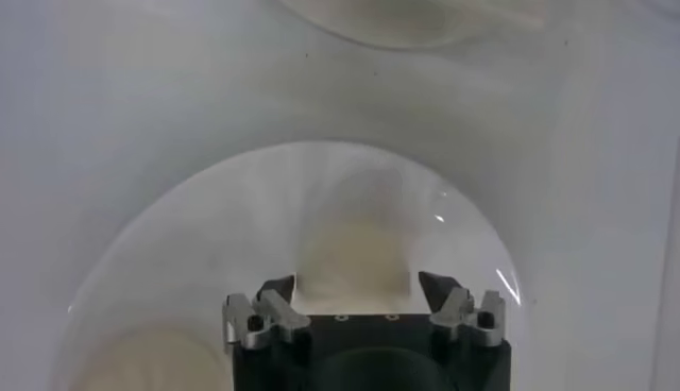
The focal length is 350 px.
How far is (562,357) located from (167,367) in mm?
312

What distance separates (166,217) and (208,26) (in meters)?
0.125

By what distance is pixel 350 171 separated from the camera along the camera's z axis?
8.87 inches

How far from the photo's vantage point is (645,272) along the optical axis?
32.4 centimetres

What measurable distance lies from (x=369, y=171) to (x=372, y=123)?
4.4 centimetres

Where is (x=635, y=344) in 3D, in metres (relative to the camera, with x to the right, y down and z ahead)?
(0.273, 0.133, 0.323)

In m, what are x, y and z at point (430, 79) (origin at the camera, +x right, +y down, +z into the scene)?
(0.067, -0.093, 0.265)

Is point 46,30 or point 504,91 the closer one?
point 46,30

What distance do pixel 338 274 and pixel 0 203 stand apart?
20.1cm

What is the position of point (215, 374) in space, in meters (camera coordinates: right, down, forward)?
(-0.081, 0.109, 0.220)

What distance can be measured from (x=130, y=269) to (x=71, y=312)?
1.34 inches

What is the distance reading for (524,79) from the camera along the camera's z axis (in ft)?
0.942

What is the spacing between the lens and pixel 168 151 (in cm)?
21.7

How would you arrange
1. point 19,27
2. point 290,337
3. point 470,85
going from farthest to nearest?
point 470,85
point 19,27
point 290,337

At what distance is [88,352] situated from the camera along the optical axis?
189mm

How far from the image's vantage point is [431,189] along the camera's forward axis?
0.238 metres

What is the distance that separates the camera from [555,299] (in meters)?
0.297

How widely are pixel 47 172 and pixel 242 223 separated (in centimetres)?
11.4

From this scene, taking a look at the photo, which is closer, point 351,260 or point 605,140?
point 351,260

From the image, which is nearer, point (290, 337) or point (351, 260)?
point (290, 337)

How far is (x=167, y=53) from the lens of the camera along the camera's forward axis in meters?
0.217

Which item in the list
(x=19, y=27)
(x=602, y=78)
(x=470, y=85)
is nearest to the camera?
(x=19, y=27)

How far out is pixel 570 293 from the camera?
11.87 inches
